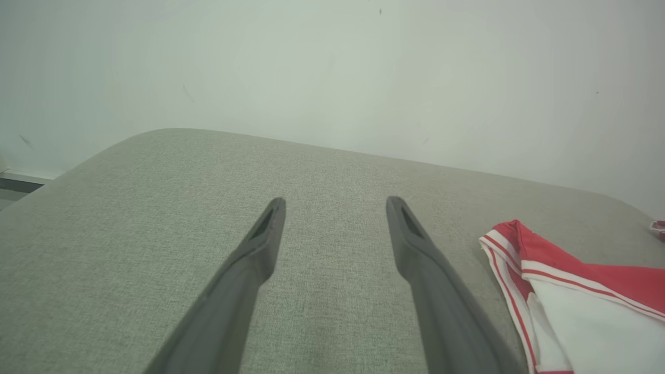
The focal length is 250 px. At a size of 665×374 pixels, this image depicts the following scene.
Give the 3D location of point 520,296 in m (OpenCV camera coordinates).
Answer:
(0.176, 0.093, 0.228)

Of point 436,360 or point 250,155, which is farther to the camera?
point 250,155

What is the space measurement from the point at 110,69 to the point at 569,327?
0.869 meters

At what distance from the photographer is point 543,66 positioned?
54.2 cm

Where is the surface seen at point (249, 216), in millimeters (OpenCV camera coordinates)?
(-85, 20, 258)

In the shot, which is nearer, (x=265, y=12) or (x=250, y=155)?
(x=250, y=155)

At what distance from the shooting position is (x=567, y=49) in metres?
0.523

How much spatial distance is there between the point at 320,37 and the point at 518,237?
506 millimetres

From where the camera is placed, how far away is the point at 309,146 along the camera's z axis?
465 mm

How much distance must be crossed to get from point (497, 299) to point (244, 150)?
37.1cm

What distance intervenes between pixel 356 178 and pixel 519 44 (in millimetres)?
503

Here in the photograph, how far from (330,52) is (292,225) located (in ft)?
1.426

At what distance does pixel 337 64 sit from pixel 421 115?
0.743 feet

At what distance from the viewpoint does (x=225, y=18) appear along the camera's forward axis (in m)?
0.497

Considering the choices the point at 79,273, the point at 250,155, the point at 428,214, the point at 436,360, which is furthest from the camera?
the point at 250,155

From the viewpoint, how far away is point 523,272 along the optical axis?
0.221 m

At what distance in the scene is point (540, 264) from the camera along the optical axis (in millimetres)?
221

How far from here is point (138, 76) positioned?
548 mm

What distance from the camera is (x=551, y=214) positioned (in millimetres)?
372

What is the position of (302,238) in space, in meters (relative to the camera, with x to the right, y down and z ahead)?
(-0.029, 0.040, 0.244)

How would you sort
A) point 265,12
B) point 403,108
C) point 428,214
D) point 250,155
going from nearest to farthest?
point 428,214 < point 250,155 < point 265,12 < point 403,108

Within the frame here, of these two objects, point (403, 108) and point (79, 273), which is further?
point (403, 108)

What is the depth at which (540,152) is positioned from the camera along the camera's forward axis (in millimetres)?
647
